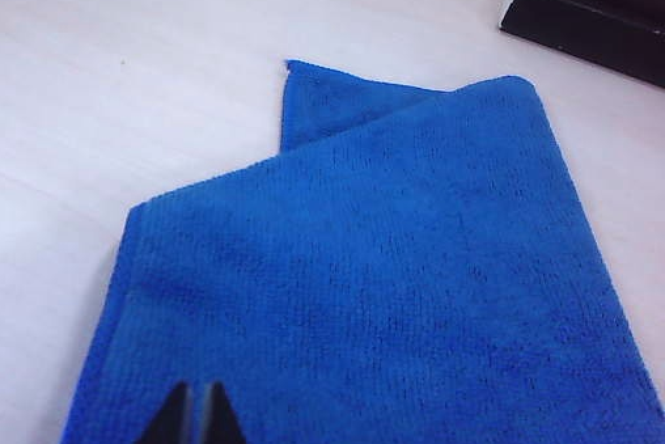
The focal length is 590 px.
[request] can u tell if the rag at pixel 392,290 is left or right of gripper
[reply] To center on the rag at pixel 392,290, the arm must translate right.
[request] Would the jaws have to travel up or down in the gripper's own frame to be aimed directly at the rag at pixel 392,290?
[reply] For pointing at the rag at pixel 392,290, the required vertical shift in the gripper's frame is down.
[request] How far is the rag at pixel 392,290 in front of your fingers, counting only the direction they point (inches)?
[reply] Ignoring sideways offset, the rag at pixel 392,290 is ahead of the fingertips along the tool axis by 3.1 inches.
